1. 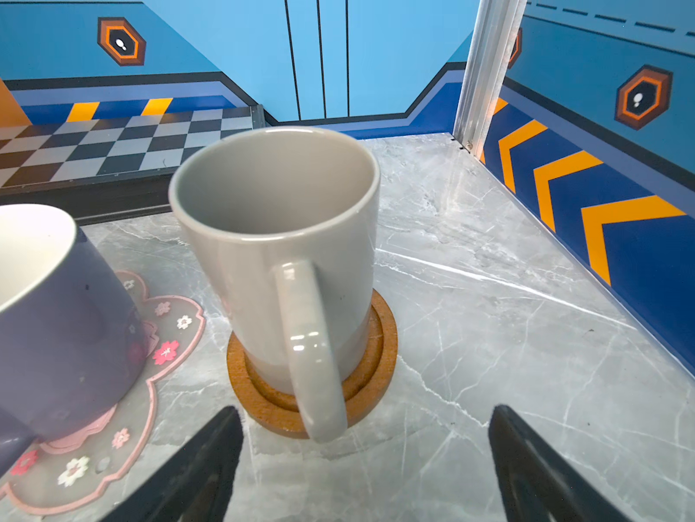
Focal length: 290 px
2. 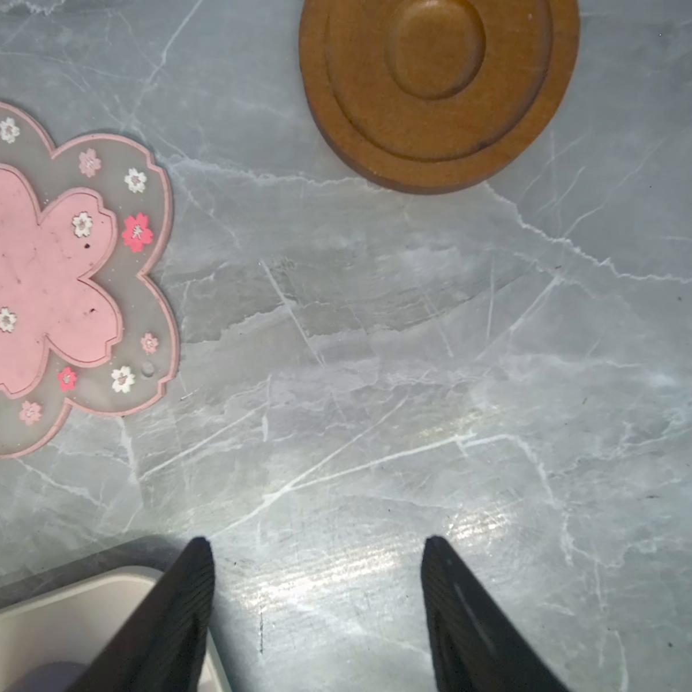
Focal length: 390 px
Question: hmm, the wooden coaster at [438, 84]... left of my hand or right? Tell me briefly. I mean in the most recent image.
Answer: Easy: right.

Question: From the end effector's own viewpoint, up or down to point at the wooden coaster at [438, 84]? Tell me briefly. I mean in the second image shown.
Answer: Up in the wrist-cam view.

